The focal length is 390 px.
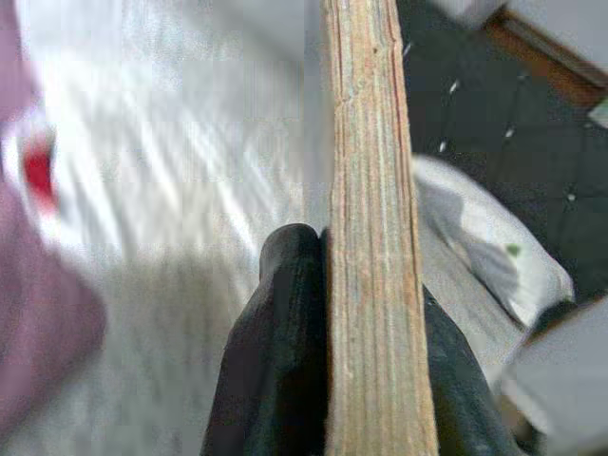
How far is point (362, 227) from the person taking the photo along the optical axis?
62mm

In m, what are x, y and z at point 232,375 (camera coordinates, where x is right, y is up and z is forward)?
(-0.012, -0.024, 0.063)

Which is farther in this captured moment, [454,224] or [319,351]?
[454,224]

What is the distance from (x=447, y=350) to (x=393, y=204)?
0.027 meters

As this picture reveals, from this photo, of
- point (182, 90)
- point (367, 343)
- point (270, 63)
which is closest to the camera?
point (367, 343)

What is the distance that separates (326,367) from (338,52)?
0.056m

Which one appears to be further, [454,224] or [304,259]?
[454,224]

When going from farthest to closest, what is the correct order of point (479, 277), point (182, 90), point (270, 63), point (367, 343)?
point (479, 277) → point (270, 63) → point (182, 90) → point (367, 343)

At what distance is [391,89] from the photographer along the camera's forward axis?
6.9 centimetres

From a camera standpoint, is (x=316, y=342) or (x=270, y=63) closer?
(x=316, y=342)

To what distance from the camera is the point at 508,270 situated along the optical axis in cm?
101.6

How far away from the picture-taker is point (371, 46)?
0.072 meters

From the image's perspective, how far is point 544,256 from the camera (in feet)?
3.379

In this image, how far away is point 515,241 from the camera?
1.024 metres

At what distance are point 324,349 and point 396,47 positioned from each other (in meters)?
0.056

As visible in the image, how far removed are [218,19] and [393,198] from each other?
820 mm

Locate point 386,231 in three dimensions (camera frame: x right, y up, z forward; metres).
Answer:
(0.013, 0.000, 0.062)

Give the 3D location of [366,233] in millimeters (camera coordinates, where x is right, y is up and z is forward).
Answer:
(10, -1, 62)

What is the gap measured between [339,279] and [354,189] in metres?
0.015

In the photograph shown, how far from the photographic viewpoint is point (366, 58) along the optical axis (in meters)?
0.071

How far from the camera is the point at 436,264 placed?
0.741 meters

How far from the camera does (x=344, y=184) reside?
6.4 cm
